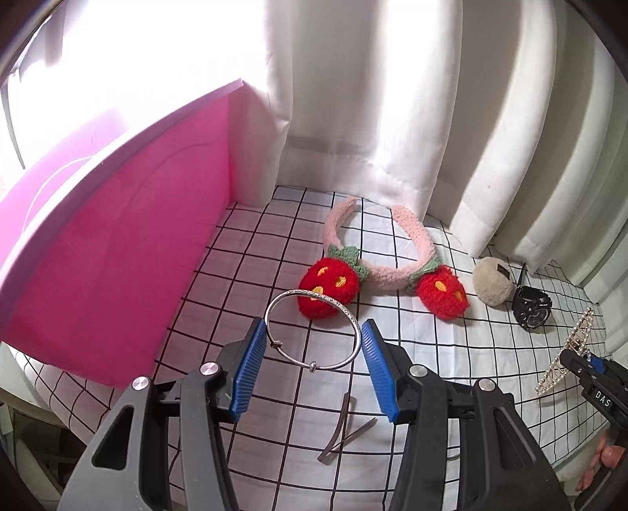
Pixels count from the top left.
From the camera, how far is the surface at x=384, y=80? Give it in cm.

23.2 cm.

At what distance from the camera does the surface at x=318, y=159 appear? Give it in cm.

35.0 cm.

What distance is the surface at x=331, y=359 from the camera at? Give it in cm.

21.8 cm.

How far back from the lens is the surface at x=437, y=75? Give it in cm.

17.0 cm.

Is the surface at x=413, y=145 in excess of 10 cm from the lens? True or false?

True.

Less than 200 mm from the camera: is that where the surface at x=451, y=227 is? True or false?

False.

